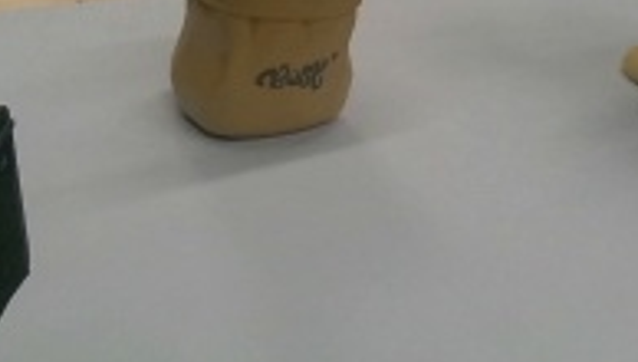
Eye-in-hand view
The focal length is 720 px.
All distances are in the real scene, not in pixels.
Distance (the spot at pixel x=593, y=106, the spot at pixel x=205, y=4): 22 cm
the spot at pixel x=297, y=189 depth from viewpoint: 30 cm
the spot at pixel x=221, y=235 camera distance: 27 cm
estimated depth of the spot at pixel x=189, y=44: 31 cm
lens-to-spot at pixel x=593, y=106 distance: 39 cm
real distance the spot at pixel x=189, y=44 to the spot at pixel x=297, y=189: 8 cm
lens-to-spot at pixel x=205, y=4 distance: 29 cm
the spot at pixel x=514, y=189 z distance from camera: 31 cm
